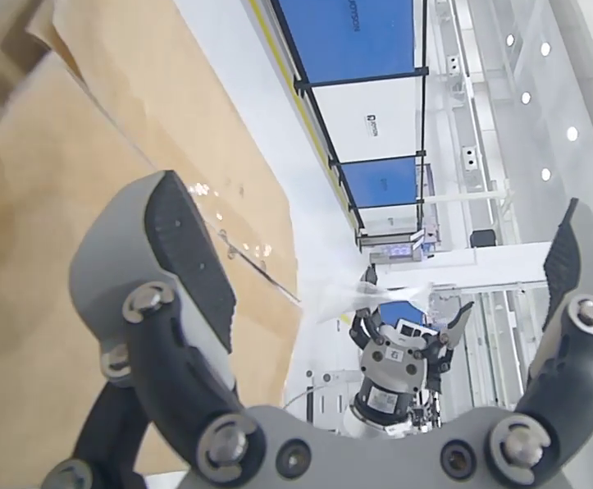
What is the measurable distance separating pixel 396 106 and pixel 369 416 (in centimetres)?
341.4

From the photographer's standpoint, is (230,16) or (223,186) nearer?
(223,186)

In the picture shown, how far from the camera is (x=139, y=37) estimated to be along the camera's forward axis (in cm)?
19.4

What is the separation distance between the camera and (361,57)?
2895 mm

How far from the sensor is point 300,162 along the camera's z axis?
3339mm

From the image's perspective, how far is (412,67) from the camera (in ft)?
9.628

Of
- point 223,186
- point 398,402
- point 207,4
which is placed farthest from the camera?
point 207,4

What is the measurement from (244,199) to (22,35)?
0.181 meters

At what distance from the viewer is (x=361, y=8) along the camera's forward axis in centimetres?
246.0

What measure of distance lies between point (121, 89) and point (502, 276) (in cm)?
674.0

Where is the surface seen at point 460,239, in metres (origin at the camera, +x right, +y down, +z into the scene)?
(3.123, -0.066, 7.193)

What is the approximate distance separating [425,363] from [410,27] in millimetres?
2822

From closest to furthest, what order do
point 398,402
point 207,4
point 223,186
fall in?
point 223,186
point 398,402
point 207,4

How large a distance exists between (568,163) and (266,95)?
5.932 meters

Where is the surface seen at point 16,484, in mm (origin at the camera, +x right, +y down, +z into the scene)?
(-86, 74, 145)

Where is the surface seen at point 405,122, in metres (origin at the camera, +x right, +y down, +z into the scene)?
(1.054, -1.189, 3.633)

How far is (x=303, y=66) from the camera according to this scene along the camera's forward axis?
3044mm

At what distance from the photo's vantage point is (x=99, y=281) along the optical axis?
0.302 feet

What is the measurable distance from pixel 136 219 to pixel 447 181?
7644 mm

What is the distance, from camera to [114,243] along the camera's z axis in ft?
0.310

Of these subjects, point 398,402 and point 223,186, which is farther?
point 398,402

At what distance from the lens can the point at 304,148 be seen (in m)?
3.440
